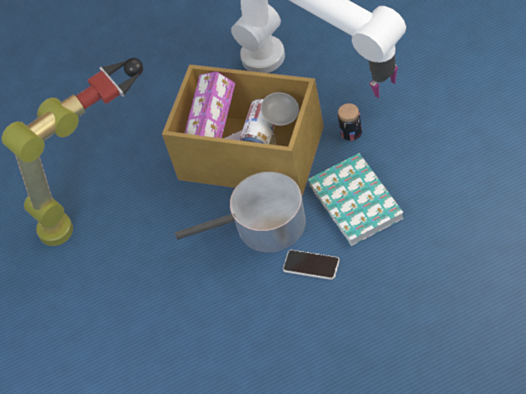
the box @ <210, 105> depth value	348 cm.
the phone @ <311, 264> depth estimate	339 cm.
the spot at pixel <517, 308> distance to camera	323 cm.
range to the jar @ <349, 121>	356 cm.
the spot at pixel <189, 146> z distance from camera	348 cm.
